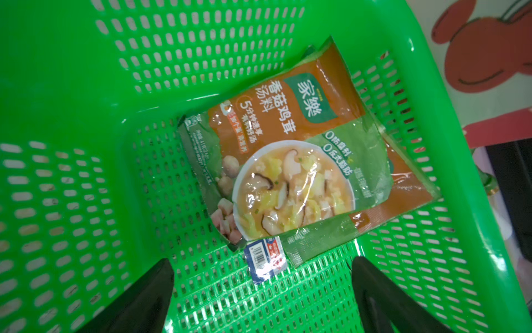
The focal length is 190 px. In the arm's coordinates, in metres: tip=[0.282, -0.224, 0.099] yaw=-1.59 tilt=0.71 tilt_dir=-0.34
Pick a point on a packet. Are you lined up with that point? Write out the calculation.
Packet: pixel (285, 149)
Going straight down, the gripper lands at: (241, 241)
Error right in the picture ≈ 0.031 m
Error up in the picture ≈ 0.071 m
Picture right, in the arm's axes = (cos(yaw), sin(yaw)) = (cos(-1.59), sin(-1.59)) = (-0.019, -1.000)
Picture up, in the arm's axes = (-sin(yaw), cos(yaw)) = (1.000, -0.019)
Move = error right × picture right + error up × picture up = 0.031 × (-0.019, -1.000) + 0.071 × (1.000, -0.019) = (0.070, -0.032) m
Target = tip + move = (0.282, -0.224) + (0.070, -0.032) = (0.352, -0.256) m
Distance to move = √(0.070² + (-0.032)²) = 0.077 m
Lined up (within 0.02 m)? 0.077 ≥ 0.02, so no
